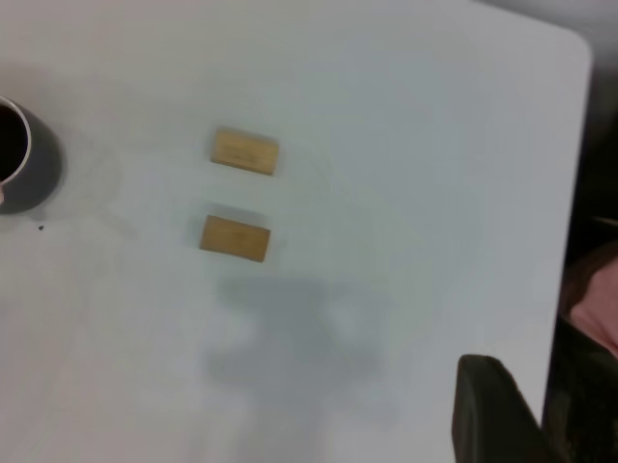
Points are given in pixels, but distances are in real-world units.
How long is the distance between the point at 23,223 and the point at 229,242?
0.19 meters

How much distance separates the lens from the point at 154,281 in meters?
0.56

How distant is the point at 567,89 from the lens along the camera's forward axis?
0.67 meters

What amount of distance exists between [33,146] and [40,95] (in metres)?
0.11

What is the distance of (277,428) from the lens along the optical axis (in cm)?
56.4

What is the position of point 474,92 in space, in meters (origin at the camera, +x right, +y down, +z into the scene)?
(0.185, -0.157, 0.642)

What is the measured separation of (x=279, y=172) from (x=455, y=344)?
0.831 feet

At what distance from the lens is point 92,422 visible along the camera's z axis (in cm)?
53.2

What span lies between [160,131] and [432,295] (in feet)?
1.05

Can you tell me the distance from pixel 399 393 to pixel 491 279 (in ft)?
0.51

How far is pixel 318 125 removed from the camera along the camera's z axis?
60.3 centimetres

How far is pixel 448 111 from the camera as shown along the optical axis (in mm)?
633

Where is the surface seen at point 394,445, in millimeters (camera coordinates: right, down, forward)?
(89, 207, 584)

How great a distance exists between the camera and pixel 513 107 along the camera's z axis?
2.130 feet

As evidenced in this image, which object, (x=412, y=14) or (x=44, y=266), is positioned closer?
(x=44, y=266)

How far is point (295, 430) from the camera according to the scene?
22.31 inches

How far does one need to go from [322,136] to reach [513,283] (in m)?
0.26

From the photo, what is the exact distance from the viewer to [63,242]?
21.39 inches

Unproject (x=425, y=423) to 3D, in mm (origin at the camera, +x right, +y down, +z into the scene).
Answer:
(122, 188, 593)
